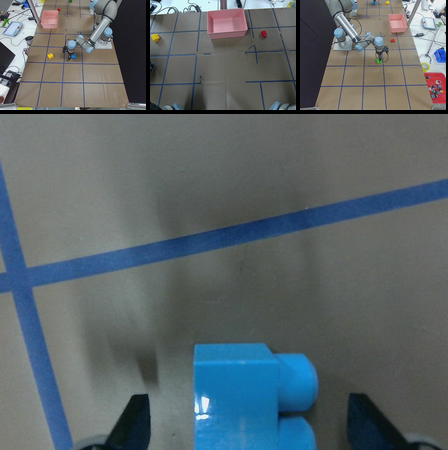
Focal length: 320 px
The up/down move of the end effector in its own frame that lines it up with the light blue block @ (238, 394) is 0.013 m up.
Measured sideways from the fingers, the position of the light blue block @ (238, 394) is 0.007 m left.
The estimated depth of the light blue block @ (238, 394) from the camera is 0.138 m.
